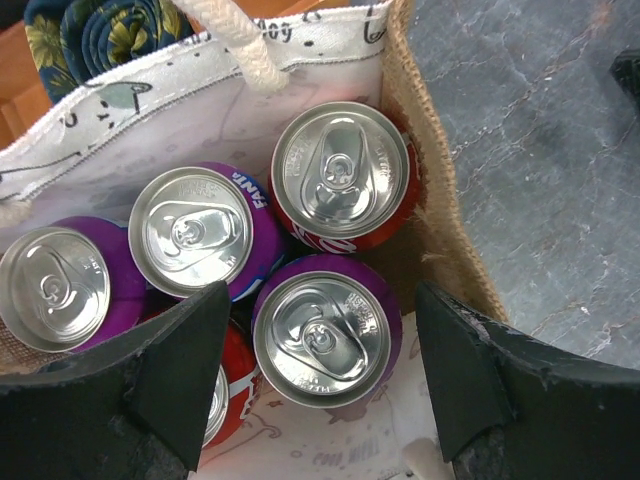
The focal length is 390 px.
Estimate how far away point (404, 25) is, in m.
0.11
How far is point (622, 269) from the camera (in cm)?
24.6
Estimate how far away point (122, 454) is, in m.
0.07
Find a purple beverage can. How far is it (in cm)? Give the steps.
Position in the image: (327, 319)
Edges: (327, 254), (327, 408)
Size in pixels = 408 - 254 = 154 px
Actual size ≈ 6.0 cm
Depth = focal length × actual size / size in pixels = 390 × 6.0 / 154 = 15.2 cm
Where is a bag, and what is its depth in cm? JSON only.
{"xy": [207, 97], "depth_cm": 14.7}
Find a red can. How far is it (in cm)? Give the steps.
Position in the image: (345, 185)
Edges: (290, 124), (395, 230)
Size in pixels = √((395 - 290)² + (230 - 124)²) = 149 px
Actual size ≈ 6.0 cm
Depth = focal length × actual size / size in pixels = 390 × 6.0 / 149 = 15.7 cm
